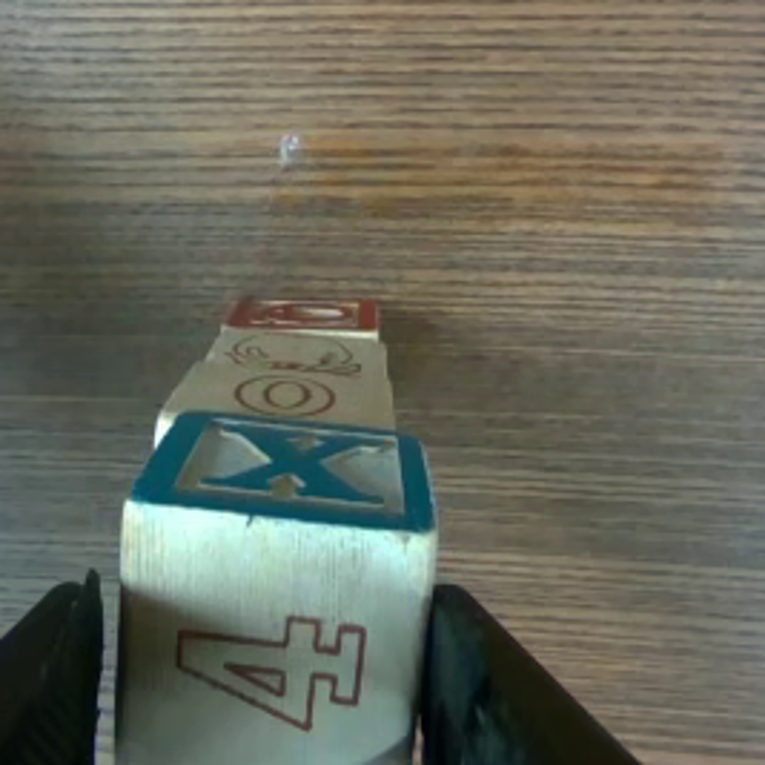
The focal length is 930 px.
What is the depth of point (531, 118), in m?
0.192
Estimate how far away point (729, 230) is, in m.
0.191
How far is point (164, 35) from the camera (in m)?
0.197
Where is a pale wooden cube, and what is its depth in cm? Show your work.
Pixel: (279, 514)
Endpoints: (122, 595), (424, 625)
Size in pixels = √((424 - 122)² + (625 - 595)²) = 303 px
Physical size ≈ 2.8 cm
Depth = focal length · physical size / size in pixels = 930 · 2.8 / 303 = 8.6 cm
